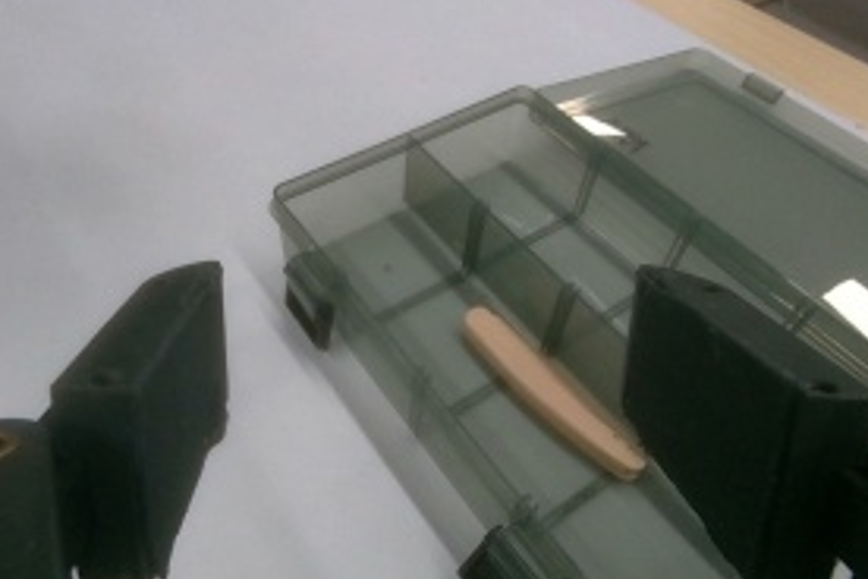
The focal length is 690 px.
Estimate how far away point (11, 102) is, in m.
0.360
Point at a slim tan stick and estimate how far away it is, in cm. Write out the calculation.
Location: (542, 388)
Endpoints: (466, 317), (636, 476)
Size in pixels = √((636 − 466)² + (476 − 317)²) = 233 px
Real size ≈ 7.8 cm
Distance from the camera = focal length × real size / size in pixels = 690 × 7.8 / 233 = 23.1 cm
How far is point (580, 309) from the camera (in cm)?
22.7
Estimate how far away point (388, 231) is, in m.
0.297
